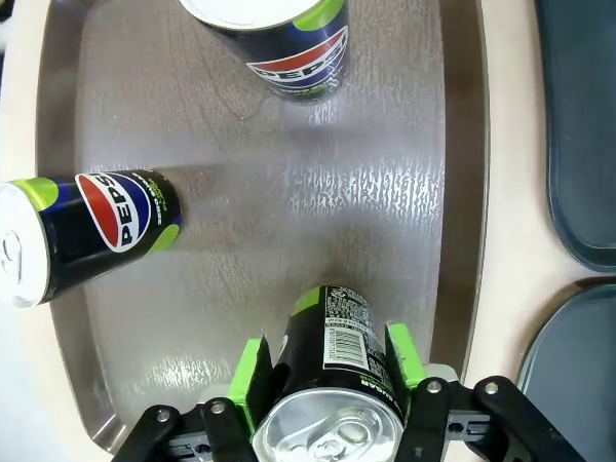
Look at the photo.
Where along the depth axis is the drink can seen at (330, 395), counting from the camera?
~4.1 in

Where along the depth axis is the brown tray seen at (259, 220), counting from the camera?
~8.7 in

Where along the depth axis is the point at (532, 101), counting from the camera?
~7.5 in

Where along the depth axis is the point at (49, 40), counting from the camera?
~7.7 in

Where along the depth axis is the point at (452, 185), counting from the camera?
~8.0 in

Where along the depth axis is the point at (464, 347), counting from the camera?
~7.8 in

